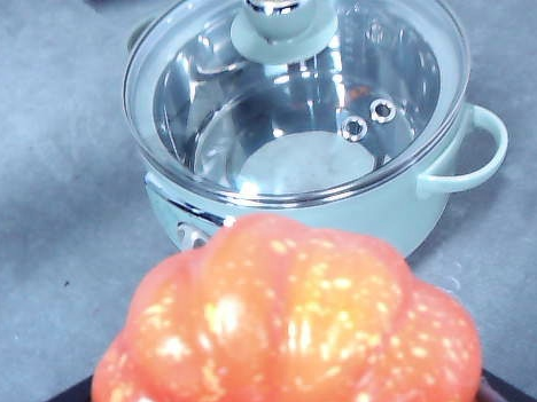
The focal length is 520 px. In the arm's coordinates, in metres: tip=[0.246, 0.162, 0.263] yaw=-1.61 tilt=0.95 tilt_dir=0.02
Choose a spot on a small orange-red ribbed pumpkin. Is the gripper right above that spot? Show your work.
Small orange-red ribbed pumpkin: at (292, 388)
Going straight down, the gripper lands at: (295, 373)
Offset right in the picture: about 0.002 m
Offset up in the picture: about -0.023 m
Picture right, in the arm's axes = (cos(yaw), sin(yaw)) = (cos(-1.61), sin(-1.61)) = (-0.039, -0.999)
Picture up, in the arm's axes = (-sin(yaw), cos(yaw)) = (0.999, -0.039)
Move = offset right * picture right + offset up * picture up = 0.002 * (-0.039, -0.999) + (-0.023) * (0.999, -0.039) = (-0.023, -0.001) m
New position = tip + move = (0.246, 0.162) + (-0.023, -0.001) = (0.223, 0.161) m
Length of the move = sqrt((-0.023)^2 + (-0.001)^2) = 0.023 m
Lined up (within 0.02 m)? 0.023 >= 0.02, so no
